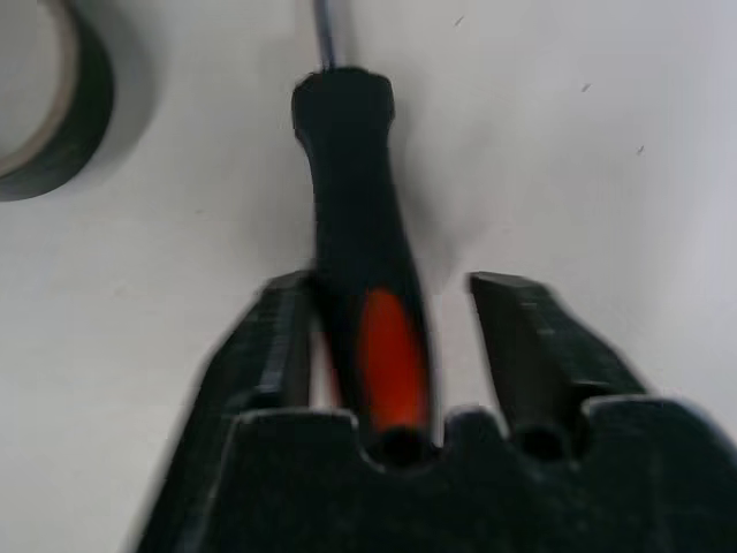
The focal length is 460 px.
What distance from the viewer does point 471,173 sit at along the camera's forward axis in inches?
4.61

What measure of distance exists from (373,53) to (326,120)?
0.022 meters

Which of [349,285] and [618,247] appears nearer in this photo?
[349,285]

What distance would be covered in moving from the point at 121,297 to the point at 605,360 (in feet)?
0.336

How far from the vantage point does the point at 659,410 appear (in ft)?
0.192

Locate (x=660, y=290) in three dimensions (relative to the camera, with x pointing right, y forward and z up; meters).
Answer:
(0.081, 0.123, -0.005)

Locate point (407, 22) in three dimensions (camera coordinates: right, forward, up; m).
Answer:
(0.010, 0.110, 0.061)

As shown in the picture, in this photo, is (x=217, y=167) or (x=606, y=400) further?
(x=217, y=167)

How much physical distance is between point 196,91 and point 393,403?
8.5cm

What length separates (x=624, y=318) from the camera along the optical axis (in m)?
0.122

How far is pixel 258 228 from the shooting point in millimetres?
110

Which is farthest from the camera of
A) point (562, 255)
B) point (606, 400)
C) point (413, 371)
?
point (562, 255)

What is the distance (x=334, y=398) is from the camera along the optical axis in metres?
0.098

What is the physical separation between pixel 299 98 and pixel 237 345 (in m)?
0.061

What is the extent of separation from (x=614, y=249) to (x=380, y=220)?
6.6cm

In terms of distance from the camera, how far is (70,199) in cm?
10.8

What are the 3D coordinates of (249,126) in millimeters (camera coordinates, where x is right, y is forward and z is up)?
(-28, 110, 36)

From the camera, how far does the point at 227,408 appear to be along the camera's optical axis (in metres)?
0.063

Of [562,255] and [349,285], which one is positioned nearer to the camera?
[349,285]

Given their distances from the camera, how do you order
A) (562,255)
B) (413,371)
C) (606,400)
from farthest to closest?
(562,255), (413,371), (606,400)

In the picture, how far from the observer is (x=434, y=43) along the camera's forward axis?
11.2cm

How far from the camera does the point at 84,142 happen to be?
103 mm

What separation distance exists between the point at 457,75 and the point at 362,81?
0.026 metres
